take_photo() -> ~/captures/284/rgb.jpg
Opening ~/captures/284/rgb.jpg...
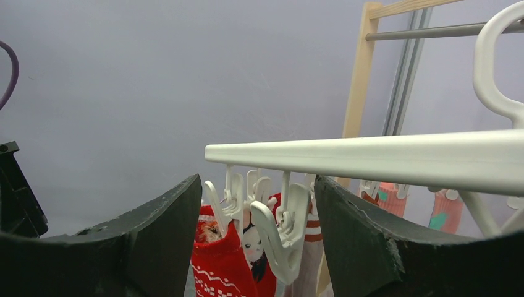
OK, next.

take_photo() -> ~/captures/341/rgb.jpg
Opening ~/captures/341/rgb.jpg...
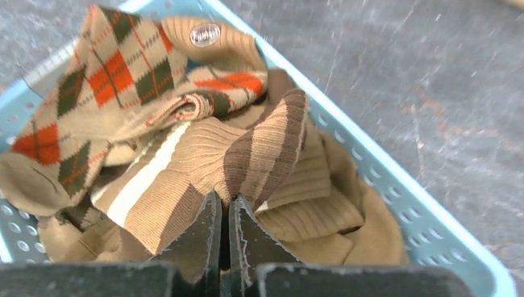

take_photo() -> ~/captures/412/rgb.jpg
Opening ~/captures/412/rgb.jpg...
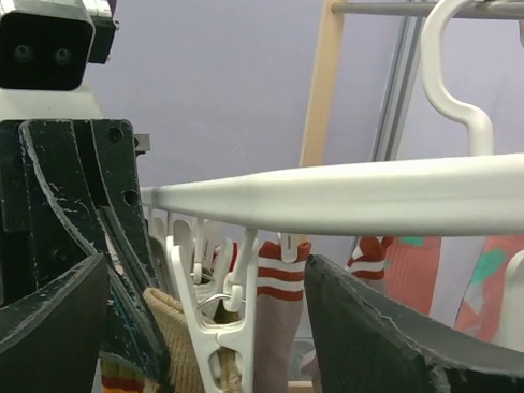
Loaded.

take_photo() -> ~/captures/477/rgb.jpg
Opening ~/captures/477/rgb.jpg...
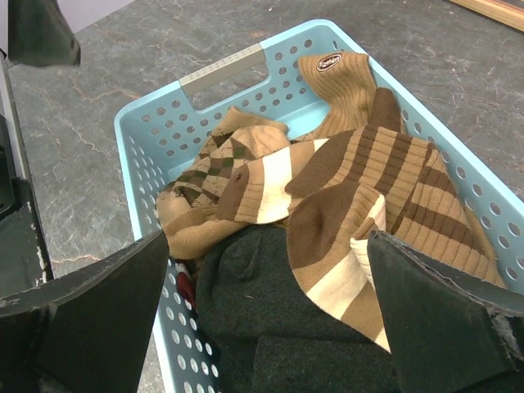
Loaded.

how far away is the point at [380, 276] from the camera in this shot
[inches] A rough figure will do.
It's about 5 inches away.
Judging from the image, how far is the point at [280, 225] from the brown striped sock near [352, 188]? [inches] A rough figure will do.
Straight line: 2 inches.
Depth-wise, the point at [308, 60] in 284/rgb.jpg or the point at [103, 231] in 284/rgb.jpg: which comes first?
The closer one is the point at [103, 231] in 284/rgb.jpg.
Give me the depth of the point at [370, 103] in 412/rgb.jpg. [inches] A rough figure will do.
Its depth is about 31 inches.
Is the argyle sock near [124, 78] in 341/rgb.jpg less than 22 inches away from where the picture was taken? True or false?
True
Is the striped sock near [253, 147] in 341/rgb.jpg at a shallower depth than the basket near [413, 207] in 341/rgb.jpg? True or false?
True
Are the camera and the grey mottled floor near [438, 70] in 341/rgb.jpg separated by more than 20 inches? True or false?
False
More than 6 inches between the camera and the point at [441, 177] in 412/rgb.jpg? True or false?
False
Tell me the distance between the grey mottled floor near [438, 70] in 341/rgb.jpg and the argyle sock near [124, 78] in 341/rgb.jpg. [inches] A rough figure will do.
10 inches
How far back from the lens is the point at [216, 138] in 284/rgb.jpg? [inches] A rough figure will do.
It's about 26 inches away.
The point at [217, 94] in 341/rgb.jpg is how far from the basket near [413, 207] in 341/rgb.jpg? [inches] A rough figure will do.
Just about 5 inches.
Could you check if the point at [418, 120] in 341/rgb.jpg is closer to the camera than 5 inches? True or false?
False
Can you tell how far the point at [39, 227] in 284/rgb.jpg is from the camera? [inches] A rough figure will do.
Its depth is about 11 inches.
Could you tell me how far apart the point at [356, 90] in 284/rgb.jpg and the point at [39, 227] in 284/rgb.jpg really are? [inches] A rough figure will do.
My estimate is 18 inches.
